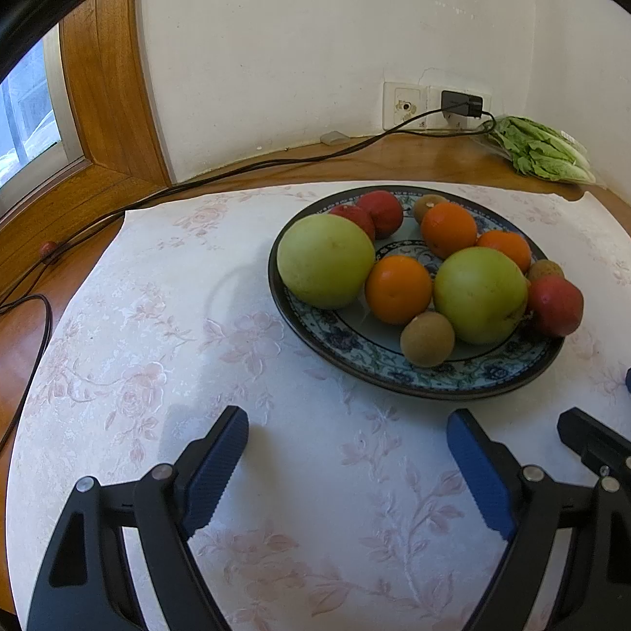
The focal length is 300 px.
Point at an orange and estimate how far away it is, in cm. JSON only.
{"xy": [400, 288], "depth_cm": 12.2}
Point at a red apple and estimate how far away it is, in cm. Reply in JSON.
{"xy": [556, 303], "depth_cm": 10.9}
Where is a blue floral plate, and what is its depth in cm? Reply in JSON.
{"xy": [348, 338], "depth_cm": 13.7}
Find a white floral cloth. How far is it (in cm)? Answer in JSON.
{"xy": [348, 522], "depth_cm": 9.4}
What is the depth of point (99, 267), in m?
0.20
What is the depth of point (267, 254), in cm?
19.1
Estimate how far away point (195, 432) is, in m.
0.11
